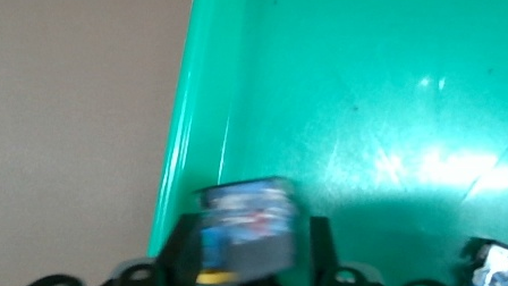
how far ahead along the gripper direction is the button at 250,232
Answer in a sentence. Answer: The gripper's remaining advance to be level with the button at 250,232 is 0.5 inches.
